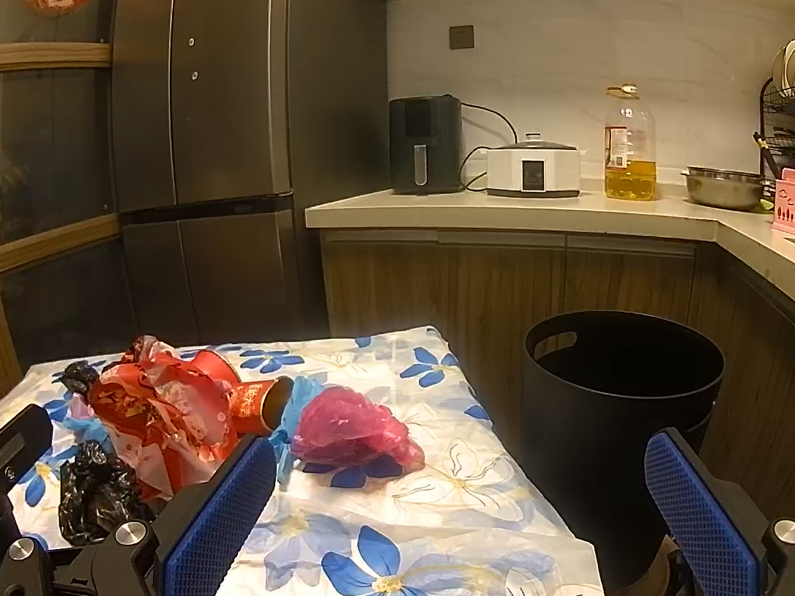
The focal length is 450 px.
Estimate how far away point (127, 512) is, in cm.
24.5
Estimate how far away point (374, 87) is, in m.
1.37
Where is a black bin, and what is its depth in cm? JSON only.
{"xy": [620, 419], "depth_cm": 36.8}
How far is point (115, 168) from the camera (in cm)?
109.1
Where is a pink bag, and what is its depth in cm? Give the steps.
Location: (354, 427)
Opposite edges: (299, 421), (408, 436)
Size in the image = sqrt((408 - 299)^2 + (436 - 421)^2) = 110 px
Physical size: about 9.3 cm
Distance from the camera = focal length * physical size / size in the image = 450 * 9.3 / 110 = 38.0 cm
